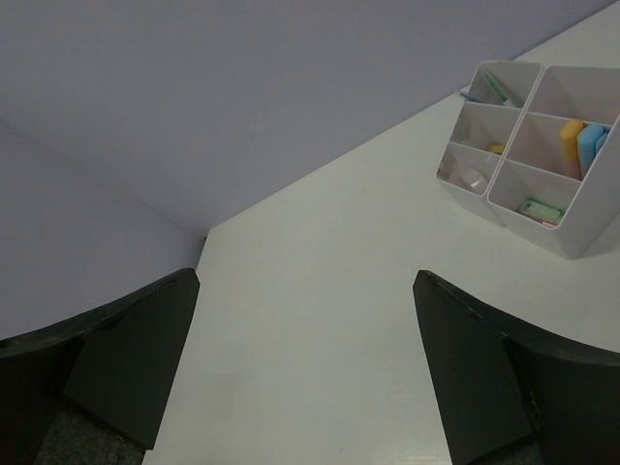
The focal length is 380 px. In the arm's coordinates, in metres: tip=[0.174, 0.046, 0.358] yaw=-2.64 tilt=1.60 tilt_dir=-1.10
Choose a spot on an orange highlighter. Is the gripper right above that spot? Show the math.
Orange highlighter: pixel (572, 130)
Spot straight below the gripper: (571, 447)
Offset right in the image ~ 0.130 m
Offset up in the image ~ 0.230 m
Image right, in the arm's axes = (cos(yaw), sin(yaw)) = (cos(-2.64), sin(-2.64)) = (-0.877, -0.481)
Image up, in the arm's axes = (-sin(yaw), cos(yaw)) = (0.481, -0.877)
Move = offset right * image right + offset up * image up = 0.130 * (-0.877, -0.481) + 0.230 * (0.481, -0.877) = (-0.003, -0.264) m
New position = tip + move = (0.174, 0.046) + (-0.003, -0.264) = (0.171, -0.218) m
Distance to move = sqrt((-0.003)**2 + (-0.264)**2) = 0.264 m
Lined up (within 0.02 m)? 0.264 >= 0.02, so no
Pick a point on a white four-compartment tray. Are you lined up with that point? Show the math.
White four-compartment tray: pixel (554, 96)
Spot straight below the gripper: (571, 447)
Offset right in the image ~ 0.140 m (measured in the arm's xy plane; from this camera angle, the point appears left of the landing spot)
Offset up in the image ~ 0.308 m
Image right, in the arm's axes = (cos(yaw), sin(yaw)) = (cos(-2.64), sin(-2.64)) = (-0.877, -0.481)
Image up, in the arm's axes = (-sin(yaw), cos(yaw)) = (0.481, -0.877)
Move = offset right * image right + offset up * image up = 0.140 * (-0.877, -0.481) + 0.308 * (0.481, -0.877) = (0.025, -0.337) m
New position = tip + move = (0.174, 0.046) + (0.025, -0.337) = (0.199, -0.291) m
Distance to move = sqrt(0.025**2 + (-0.337)**2) = 0.338 m
Lined up (within 0.02 m)? 0.338 >= 0.02, so no
